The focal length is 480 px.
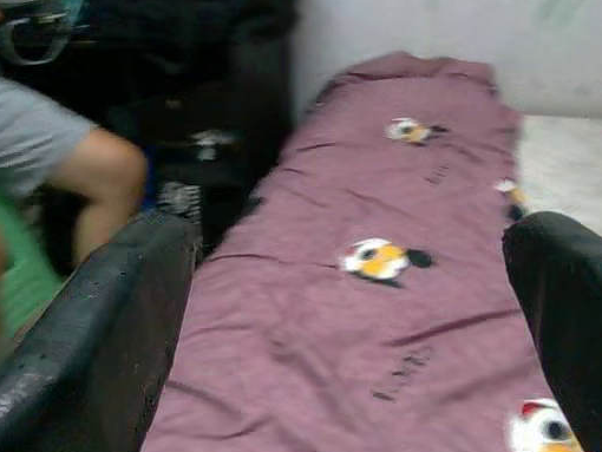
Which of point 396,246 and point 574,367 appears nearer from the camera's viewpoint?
point 574,367

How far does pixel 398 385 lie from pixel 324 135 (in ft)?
2.214

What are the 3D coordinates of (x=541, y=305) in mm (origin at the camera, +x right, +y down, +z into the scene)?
(44, 15, 88)

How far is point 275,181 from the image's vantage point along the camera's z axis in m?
0.958

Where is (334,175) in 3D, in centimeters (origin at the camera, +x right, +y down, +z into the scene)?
(6.6, -10.1, 94.9)

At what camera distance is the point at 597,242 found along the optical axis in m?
0.078

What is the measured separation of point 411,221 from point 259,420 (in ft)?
1.416

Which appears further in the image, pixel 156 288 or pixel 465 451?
pixel 465 451

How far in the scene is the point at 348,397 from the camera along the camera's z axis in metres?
0.507

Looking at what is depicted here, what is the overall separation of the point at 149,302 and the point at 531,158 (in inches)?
43.34

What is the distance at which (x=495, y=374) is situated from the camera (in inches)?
20.59

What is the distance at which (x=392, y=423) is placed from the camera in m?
0.482

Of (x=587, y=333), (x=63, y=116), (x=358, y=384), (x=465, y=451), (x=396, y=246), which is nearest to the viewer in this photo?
(x=587, y=333)

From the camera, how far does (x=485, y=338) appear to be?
0.566 metres

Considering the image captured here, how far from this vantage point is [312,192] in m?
0.906

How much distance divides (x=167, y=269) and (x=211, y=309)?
587 millimetres

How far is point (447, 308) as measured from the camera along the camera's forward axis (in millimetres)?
612

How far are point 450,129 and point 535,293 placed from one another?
105.6 centimetres

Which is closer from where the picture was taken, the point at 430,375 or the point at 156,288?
the point at 156,288

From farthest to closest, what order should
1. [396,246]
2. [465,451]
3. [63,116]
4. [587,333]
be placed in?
[63,116] > [396,246] > [465,451] > [587,333]

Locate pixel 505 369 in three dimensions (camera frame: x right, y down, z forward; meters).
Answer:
(0.223, 0.157, 0.528)

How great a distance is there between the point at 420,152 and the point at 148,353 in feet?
3.234

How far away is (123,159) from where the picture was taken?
96.6cm
